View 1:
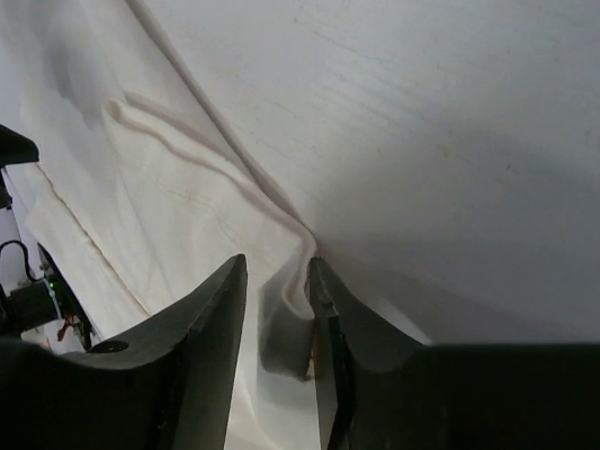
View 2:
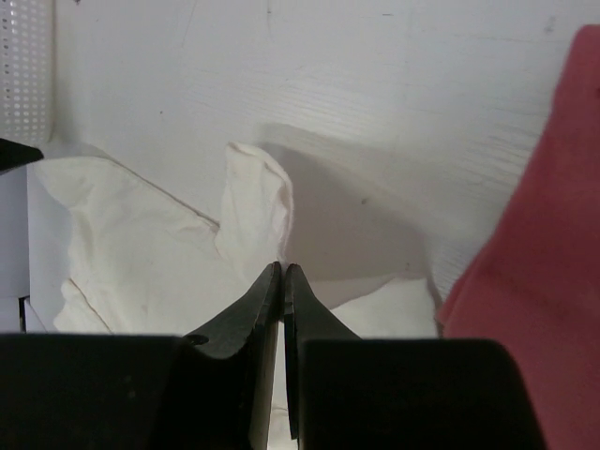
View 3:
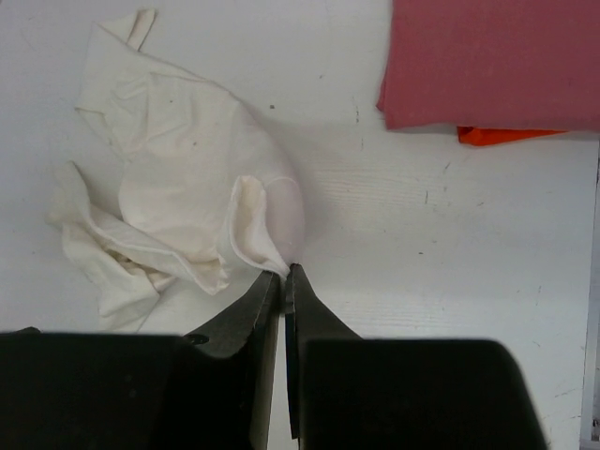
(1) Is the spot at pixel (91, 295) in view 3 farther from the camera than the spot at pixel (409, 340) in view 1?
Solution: Yes.
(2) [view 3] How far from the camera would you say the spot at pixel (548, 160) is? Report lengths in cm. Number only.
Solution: 42.7
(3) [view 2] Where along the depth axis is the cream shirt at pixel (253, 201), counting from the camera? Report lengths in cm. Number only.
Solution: 29.8
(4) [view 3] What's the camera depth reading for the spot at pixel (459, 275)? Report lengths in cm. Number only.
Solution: 44.7
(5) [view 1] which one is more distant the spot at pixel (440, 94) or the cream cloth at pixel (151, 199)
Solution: cream cloth at pixel (151, 199)
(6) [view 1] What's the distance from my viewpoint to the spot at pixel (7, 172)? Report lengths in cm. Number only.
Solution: 76.9
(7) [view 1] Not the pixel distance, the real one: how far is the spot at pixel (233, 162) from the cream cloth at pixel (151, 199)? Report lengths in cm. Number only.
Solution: 5.0
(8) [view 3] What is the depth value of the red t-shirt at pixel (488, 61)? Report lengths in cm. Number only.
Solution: 38.5
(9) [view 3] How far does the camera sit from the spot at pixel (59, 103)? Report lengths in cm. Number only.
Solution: 53.8
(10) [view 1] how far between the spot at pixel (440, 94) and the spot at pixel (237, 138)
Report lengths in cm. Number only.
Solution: 9.6
